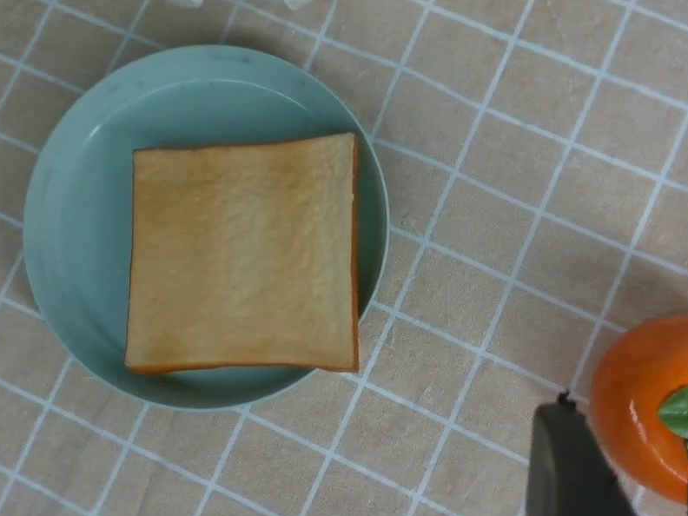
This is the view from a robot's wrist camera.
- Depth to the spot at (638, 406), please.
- Roughly 0.337 meters
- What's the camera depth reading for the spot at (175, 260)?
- Roughly 0.373 meters
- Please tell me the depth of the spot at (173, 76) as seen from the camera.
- Roughly 0.415 meters
